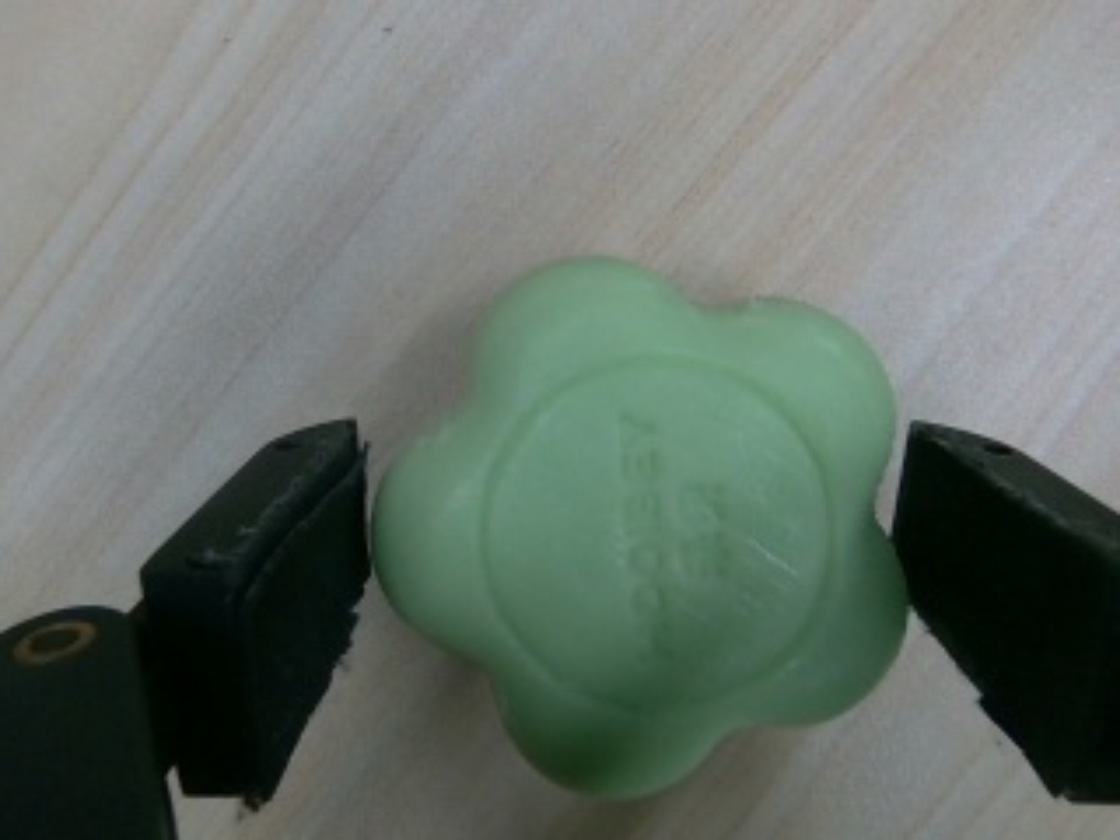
Is the green soap's width under 1.1 inches? Yes or no?
No.
Can you tell how far the green soap is from the camera, in inches?
3.3 inches.
